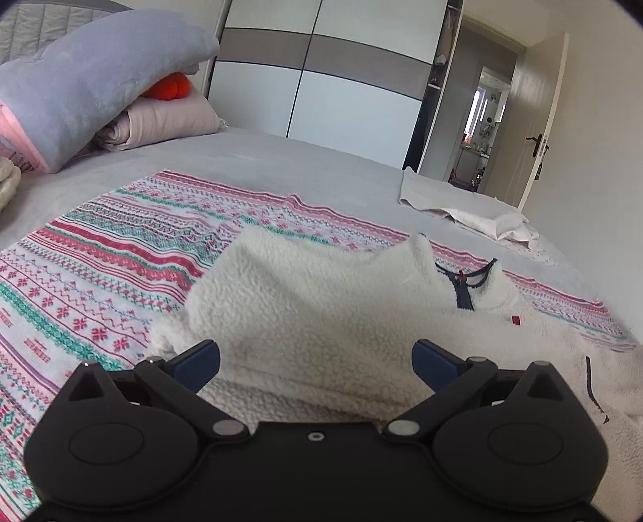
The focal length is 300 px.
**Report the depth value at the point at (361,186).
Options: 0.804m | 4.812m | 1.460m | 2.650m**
0.804m

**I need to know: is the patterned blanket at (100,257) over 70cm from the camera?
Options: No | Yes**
No

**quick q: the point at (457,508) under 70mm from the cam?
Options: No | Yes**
Yes

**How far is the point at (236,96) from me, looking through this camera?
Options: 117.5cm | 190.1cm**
190.1cm

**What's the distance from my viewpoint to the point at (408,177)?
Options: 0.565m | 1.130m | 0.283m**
1.130m

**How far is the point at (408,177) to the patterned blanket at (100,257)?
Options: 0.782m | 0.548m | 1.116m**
1.116m

